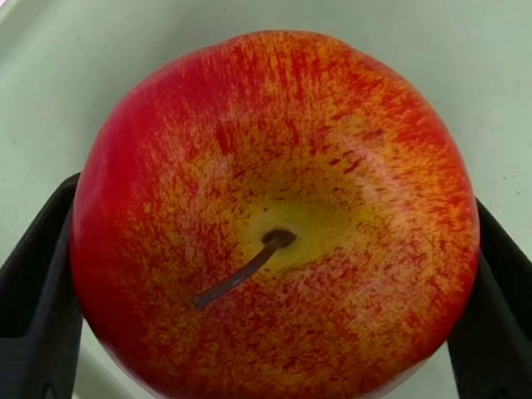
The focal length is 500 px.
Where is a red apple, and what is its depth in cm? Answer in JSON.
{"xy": [274, 136], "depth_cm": 6.9}
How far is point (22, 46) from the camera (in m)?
0.15
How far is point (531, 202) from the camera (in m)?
0.14
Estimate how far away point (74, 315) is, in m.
0.09
